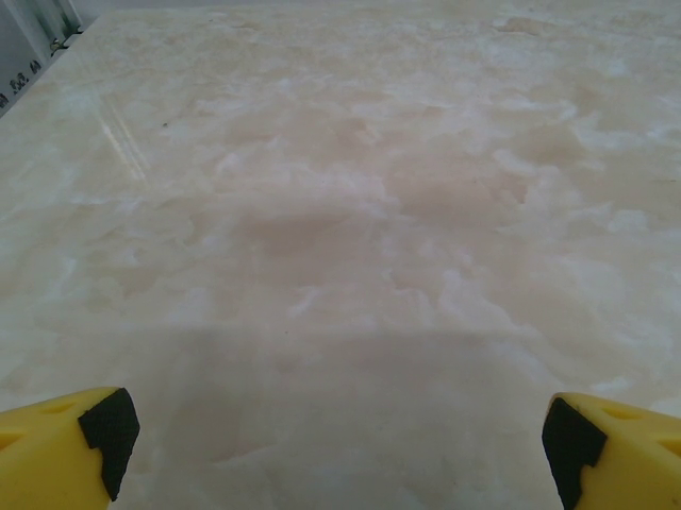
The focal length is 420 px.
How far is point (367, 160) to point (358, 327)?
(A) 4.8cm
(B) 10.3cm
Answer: B
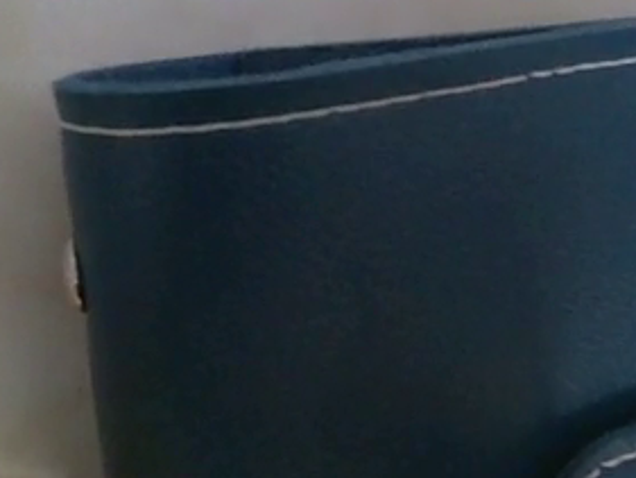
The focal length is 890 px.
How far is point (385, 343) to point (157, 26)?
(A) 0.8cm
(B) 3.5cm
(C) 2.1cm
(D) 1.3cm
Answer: B
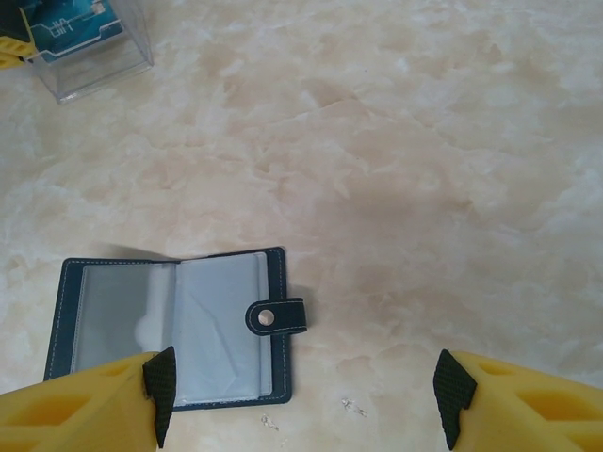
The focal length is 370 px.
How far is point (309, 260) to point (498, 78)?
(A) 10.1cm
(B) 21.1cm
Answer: B
